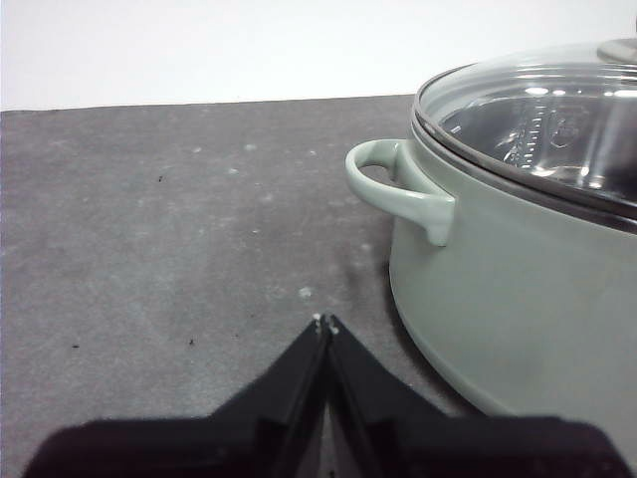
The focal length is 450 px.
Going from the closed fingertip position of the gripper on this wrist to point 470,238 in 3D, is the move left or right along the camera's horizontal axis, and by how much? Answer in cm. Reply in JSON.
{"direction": "right", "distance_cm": 6.1}

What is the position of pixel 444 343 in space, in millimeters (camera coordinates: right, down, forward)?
(60, 53, 231)

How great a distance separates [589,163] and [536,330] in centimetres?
20.0

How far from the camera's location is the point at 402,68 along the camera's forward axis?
73.7 cm

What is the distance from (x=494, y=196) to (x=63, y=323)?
0.284 m

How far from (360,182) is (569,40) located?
721mm

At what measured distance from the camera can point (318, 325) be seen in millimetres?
125

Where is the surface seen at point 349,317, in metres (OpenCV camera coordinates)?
(0.016, 0.052, 0.305)

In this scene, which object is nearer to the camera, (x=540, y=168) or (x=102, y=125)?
(x=540, y=168)

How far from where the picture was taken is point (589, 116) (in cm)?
31.1

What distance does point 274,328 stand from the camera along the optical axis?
0.977ft

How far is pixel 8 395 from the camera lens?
257 millimetres

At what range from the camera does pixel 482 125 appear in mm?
296

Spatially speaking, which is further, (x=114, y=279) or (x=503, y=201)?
(x=114, y=279)

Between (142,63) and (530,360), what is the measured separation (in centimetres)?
69.2

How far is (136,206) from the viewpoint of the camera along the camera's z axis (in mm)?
439

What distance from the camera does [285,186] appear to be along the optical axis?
47.0 centimetres

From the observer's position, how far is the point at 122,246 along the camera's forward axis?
1.252ft

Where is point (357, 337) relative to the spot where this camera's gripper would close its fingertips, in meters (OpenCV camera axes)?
(0.021, 0.036, 0.157)

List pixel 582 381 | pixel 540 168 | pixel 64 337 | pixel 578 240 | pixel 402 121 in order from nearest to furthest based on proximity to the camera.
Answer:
pixel 578 240
pixel 582 381
pixel 64 337
pixel 540 168
pixel 402 121

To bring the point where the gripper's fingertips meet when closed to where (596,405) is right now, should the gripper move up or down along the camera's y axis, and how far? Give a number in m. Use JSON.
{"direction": "down", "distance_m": 0.038}

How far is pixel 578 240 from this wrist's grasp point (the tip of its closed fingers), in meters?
0.093

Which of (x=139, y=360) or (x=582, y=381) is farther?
(x=139, y=360)

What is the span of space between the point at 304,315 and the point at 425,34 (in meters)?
0.576

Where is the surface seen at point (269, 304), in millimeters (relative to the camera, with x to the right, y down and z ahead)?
(-40, 45, 318)

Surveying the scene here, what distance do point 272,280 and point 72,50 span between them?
0.558 m

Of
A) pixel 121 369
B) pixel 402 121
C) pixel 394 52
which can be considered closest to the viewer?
pixel 121 369
